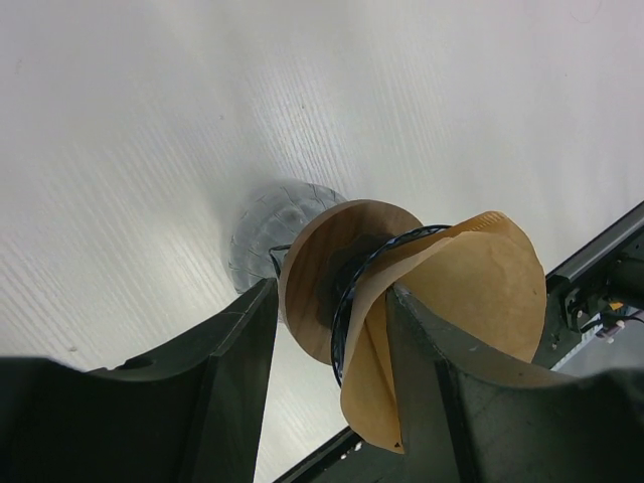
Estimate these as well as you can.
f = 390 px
Depth to the spot at pixel (108, 187), please. Use centimetres. Roughly is fine.
25

Give the depth of the spot at pixel (110, 254) relative to the camera. Use centimetres. Roughly is fine.
26

Quick check: how far is the spot at pixel (51, 76) from the spot at pixel (57, 278) in centimetres? Roughly is fine.
12

Find the distance between the spot at pixel (51, 76) and the camera. Use centimetres. Roughly is fine.
22

Is the spot at pixel (6, 137) more remote from the camera than the spot at pixel (174, 281)?
no

How far away does the spot at pixel (57, 278) sit from the point where this was shot in centimetres? Roughly is fine.
25

